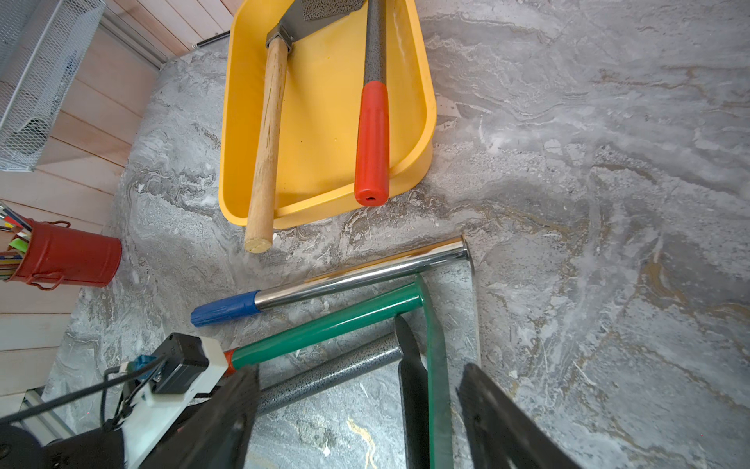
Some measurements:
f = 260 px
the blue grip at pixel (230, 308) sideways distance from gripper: left by 16 cm
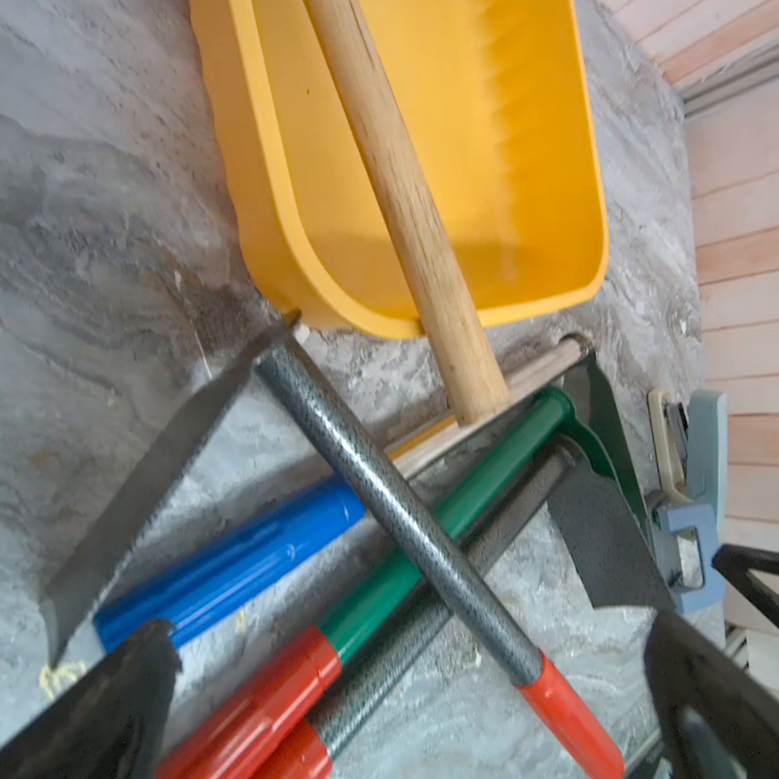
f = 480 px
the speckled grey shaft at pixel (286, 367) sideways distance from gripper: left by 5 cm
